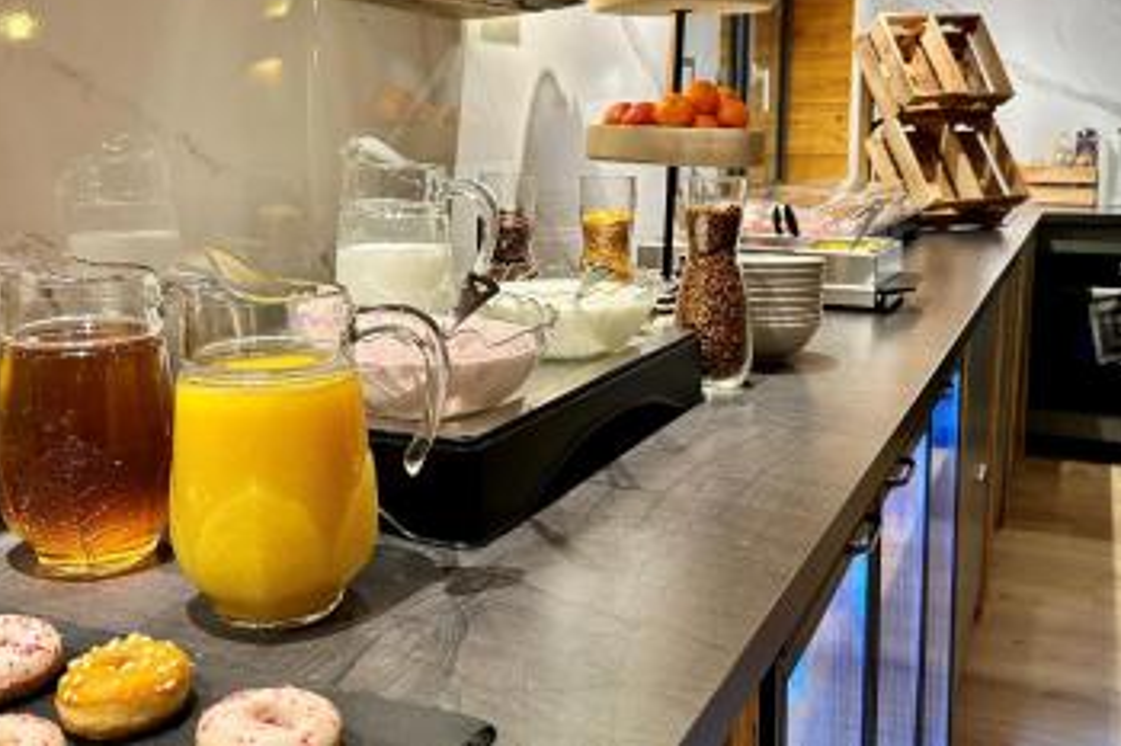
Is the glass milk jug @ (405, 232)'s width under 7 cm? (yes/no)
no
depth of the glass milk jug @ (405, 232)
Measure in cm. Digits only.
167
